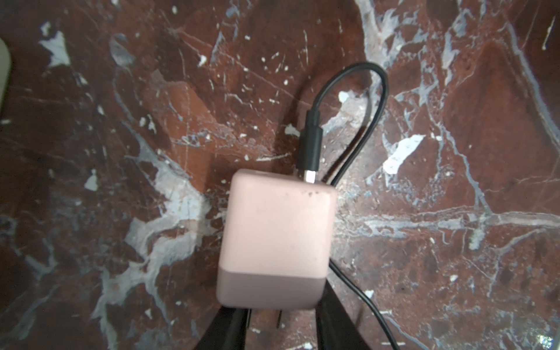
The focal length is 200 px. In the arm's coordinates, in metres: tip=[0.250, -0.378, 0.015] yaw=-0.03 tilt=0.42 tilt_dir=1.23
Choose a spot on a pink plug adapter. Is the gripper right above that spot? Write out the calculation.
Pink plug adapter: at (251, 283)
Going straight down, the gripper lands at: (277, 279)
Offset right in the picture ≈ -0.014 m
Offset up in the picture ≈ 0.017 m, after correcting for the viewing angle (in raw pixels, the point is below the landing spot)
Picture right, in the arm's axes = (cos(yaw), sin(yaw)) = (cos(-0.03), sin(-0.03)) = (1.000, -0.030)
Picture up, in the arm's axes = (-sin(yaw), cos(yaw)) = (0.030, 1.000)
Move = offset right × picture right + offset up × picture up = -0.014 × (1.000, -0.030) + 0.017 × (0.030, 1.000) = (-0.013, 0.017) m
Target = tip + move = (0.250, -0.378) + (-0.013, 0.017) = (0.237, -0.361) m
Distance to move = √((-0.013)² + 0.017²) = 0.021 m
Lined up (within 0.02 m)? 0.021 ≥ 0.02, so no
